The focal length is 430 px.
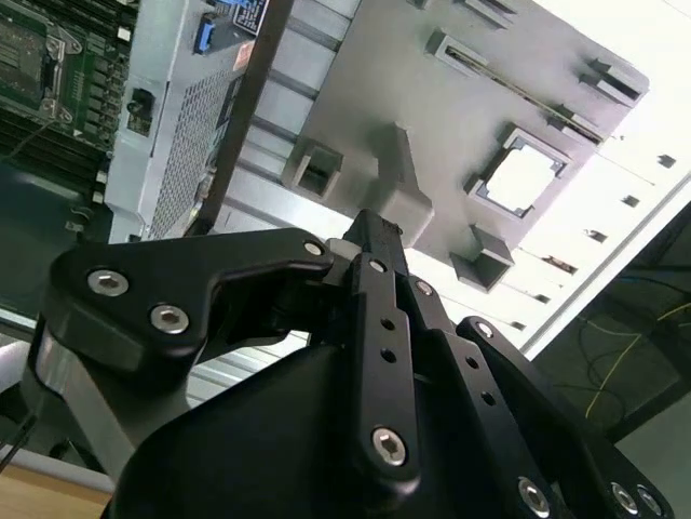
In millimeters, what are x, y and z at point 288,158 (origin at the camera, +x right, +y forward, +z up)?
(-47, 365, 84)

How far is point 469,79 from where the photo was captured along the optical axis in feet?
1.050

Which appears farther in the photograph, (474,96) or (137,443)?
(474,96)

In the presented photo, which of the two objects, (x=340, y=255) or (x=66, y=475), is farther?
(x=66, y=475)

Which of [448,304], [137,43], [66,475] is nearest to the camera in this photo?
[137,43]

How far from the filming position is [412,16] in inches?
11.83

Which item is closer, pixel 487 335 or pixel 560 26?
pixel 487 335

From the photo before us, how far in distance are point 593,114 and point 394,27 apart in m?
0.167

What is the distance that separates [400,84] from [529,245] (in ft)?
0.632

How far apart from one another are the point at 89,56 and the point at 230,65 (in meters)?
0.131

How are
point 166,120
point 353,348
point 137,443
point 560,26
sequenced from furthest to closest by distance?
point 560,26 > point 166,120 > point 353,348 > point 137,443

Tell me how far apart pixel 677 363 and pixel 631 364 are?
1.008ft

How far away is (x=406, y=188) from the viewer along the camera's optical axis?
9.01 inches

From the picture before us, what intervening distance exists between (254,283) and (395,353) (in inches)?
1.39

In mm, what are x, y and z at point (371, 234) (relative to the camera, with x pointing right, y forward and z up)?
(9, 145, 8)

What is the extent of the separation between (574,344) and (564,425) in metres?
1.669

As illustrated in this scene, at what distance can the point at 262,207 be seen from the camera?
390mm

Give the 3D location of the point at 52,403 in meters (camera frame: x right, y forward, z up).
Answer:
(-0.053, 0.077, -0.027)

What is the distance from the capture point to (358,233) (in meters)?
0.150

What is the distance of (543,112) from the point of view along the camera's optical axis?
32.9cm

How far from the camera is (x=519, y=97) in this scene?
1.065 feet

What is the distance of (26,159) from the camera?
35.5 centimetres

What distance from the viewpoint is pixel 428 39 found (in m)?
0.307
